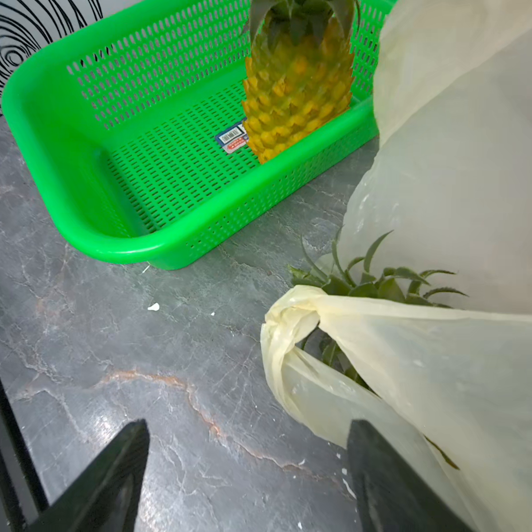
Q: How much left-right adjustment before the fingers are lined up with the pineapple?
A: right 0.034 metres
Q: How far left/right must the TCP travel to sit in line with the basket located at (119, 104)?
A: left 0.155 metres
Q: In the gripper frame, what's the up/down move from the current aim to the basket?
A: up 0.089 metres
